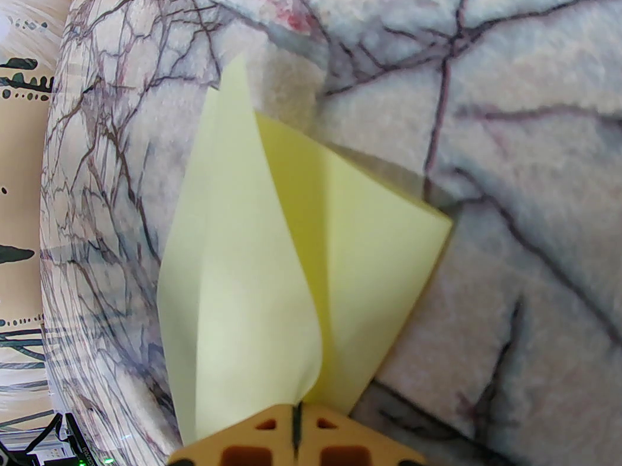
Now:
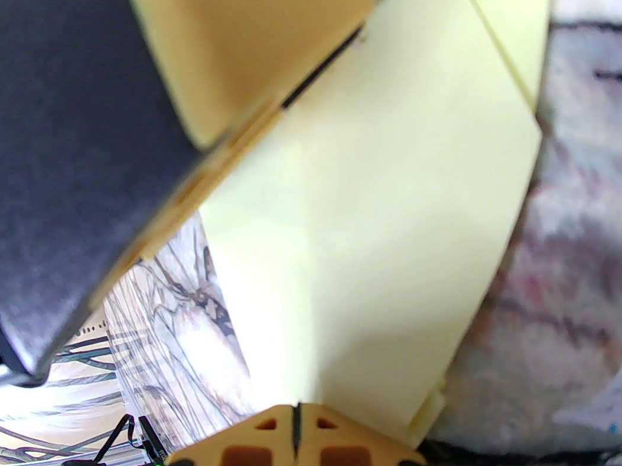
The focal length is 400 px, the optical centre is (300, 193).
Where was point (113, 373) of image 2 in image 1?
[42, 362]
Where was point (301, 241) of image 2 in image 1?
[216, 386]
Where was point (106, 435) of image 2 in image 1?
[29, 418]
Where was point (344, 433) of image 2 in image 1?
on the gripper
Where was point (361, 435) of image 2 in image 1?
on the gripper
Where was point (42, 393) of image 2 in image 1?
out of view
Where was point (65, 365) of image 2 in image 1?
out of view
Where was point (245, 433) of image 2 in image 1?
on the gripper
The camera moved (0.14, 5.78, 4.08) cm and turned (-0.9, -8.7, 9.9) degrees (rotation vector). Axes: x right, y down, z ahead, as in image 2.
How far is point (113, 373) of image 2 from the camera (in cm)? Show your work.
Same point in image 1: (42, 362)
Lens distortion: too large to triangulate
Depth ≈ 58.9 cm
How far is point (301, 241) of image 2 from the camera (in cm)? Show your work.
Same point in image 1: (216, 386)
Lens distortion: too large to triangulate
Depth ≈ 8.8 cm
